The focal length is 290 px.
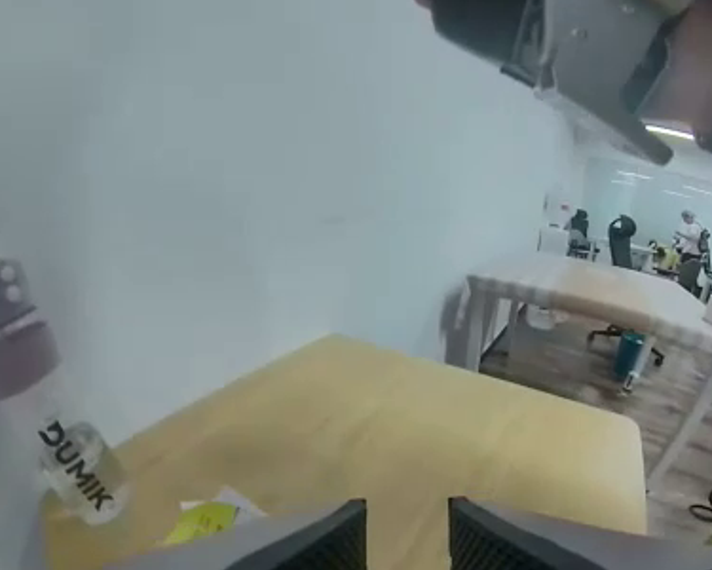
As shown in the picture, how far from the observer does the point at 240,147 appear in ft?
1.529

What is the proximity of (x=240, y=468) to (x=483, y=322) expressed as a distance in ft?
3.268

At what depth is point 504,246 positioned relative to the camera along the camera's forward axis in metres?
1.593

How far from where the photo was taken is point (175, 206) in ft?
1.334

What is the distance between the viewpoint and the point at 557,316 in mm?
2232

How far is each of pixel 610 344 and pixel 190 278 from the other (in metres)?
2.926

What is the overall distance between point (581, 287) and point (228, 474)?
117.9cm

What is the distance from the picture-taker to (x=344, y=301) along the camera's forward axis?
2.261ft

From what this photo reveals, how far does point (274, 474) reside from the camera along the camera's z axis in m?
0.283

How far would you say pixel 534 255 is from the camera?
58.91 inches

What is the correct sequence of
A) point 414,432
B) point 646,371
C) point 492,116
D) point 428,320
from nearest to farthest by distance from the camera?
point 414,432 < point 428,320 < point 492,116 < point 646,371

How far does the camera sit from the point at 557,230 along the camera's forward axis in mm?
2555

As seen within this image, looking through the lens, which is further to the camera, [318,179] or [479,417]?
[318,179]

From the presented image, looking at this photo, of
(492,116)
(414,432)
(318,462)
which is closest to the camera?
(318,462)

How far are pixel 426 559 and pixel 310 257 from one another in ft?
1.781

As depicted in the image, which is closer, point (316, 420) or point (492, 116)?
point (316, 420)

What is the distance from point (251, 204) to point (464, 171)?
0.864 metres

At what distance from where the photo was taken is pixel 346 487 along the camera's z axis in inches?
10.06

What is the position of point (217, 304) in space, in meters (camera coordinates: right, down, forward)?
(-0.231, 0.026, 0.471)

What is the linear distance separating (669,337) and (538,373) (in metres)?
1.225

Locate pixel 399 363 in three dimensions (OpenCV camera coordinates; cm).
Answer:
(7.8, 14.3, 50.4)

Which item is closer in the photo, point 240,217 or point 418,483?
point 418,483

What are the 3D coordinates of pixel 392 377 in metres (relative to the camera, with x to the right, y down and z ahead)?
(0.059, 0.154, 0.462)
